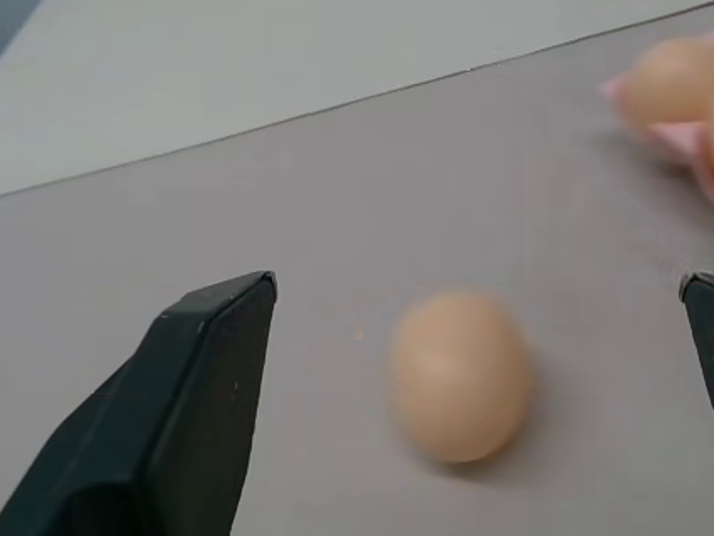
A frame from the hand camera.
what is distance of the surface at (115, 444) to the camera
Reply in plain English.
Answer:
The surface at (115, 444) appears at a camera distance of 64 millimeters.
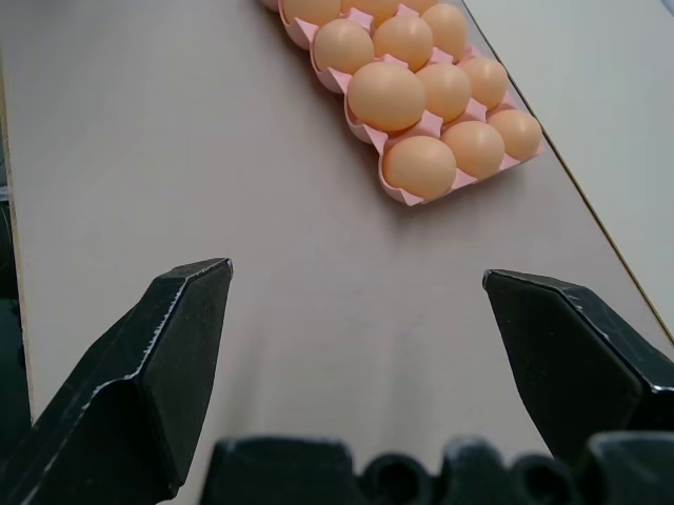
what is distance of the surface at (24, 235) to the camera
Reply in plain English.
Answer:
The surface at (24, 235) appears at a camera distance of 194 millimeters.
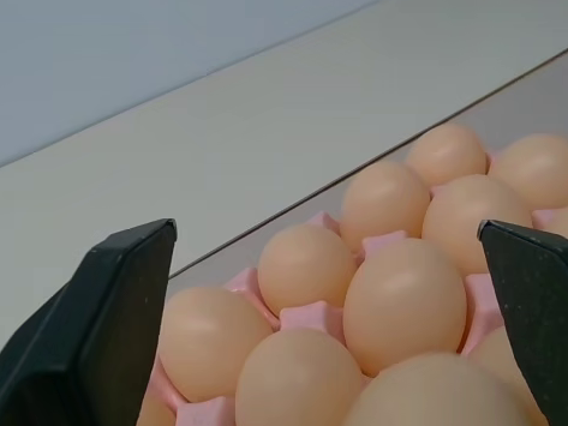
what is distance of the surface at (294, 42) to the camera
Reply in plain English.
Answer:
The surface at (294, 42) appears at a camera distance of 630 millimeters.
